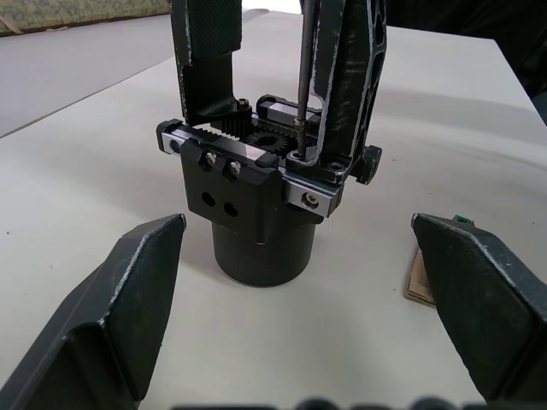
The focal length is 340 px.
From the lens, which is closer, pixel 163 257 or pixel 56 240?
pixel 163 257

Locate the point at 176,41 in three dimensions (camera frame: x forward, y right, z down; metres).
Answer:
(0.110, -0.032, -0.053)

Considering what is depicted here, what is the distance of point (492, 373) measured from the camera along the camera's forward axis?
0.217ft

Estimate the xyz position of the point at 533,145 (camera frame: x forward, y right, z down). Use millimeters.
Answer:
(260, 206, -45)

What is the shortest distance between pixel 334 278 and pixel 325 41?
4.09 inches

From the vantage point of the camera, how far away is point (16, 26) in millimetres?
459

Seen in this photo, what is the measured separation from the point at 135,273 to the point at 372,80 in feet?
0.250

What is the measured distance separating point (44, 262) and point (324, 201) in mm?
135

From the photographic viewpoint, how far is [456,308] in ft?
0.256

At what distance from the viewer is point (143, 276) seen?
70mm

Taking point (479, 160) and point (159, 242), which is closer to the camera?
point (159, 242)

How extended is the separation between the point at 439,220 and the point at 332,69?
50mm

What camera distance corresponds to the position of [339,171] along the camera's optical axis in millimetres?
103

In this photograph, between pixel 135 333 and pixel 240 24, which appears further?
pixel 240 24

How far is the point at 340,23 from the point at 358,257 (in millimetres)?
113

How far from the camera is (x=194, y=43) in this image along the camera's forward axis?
0.109 metres

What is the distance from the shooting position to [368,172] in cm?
12.1

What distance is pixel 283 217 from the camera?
11.8 centimetres

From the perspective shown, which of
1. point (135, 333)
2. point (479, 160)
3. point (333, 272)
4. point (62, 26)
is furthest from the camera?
point (62, 26)

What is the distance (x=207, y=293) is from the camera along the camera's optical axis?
0.145m

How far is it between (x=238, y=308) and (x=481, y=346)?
0.303 feet

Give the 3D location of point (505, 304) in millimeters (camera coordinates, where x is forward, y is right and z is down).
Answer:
(63, 44, 19)

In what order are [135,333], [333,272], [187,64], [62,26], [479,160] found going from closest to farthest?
[135,333], [187,64], [333,272], [479,160], [62,26]
